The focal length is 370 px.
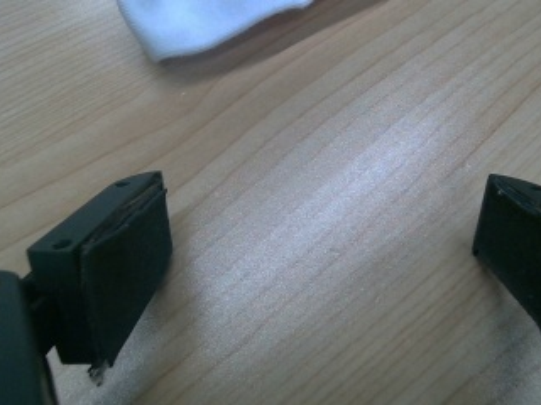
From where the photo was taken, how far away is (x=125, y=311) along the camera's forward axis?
2.99 inches

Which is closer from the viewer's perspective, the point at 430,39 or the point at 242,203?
the point at 242,203

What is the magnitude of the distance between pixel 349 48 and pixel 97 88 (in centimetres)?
8.9

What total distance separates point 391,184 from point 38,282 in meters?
0.090

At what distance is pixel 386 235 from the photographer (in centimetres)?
10.2

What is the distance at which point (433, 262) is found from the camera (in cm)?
9.9

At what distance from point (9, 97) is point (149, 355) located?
99 mm

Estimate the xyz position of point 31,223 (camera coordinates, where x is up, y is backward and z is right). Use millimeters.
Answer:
(-6, -109, -68)

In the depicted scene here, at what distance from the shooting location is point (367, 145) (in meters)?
0.115

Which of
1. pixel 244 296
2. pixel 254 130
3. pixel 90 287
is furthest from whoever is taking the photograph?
pixel 254 130

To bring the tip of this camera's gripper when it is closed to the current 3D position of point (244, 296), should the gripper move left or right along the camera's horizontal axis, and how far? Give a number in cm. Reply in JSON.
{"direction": "left", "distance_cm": 2.6}

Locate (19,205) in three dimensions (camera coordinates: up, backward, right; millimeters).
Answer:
(-1, -111, -73)

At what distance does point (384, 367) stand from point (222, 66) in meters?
0.108

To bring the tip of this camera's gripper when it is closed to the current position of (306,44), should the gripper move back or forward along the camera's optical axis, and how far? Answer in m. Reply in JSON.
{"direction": "forward", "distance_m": 0.020}

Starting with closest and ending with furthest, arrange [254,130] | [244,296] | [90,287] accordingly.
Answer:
[90,287], [244,296], [254,130]

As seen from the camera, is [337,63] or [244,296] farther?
[337,63]

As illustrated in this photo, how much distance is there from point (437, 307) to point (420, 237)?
0.020m

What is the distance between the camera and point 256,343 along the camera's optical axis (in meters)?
0.093

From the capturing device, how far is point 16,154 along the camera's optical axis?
0.118 m

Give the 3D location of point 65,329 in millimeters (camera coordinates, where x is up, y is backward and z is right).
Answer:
(-22, -67, -36)

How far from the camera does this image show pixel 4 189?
114mm

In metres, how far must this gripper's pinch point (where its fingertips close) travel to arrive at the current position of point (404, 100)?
0.050

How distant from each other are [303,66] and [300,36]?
0.047ft

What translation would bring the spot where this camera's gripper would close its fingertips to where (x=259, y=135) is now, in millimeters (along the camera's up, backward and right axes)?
(28, -6, -22)

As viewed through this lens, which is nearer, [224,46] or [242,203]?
[242,203]

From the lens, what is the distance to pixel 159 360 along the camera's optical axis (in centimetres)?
9.3

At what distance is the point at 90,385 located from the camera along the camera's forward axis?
0.091m
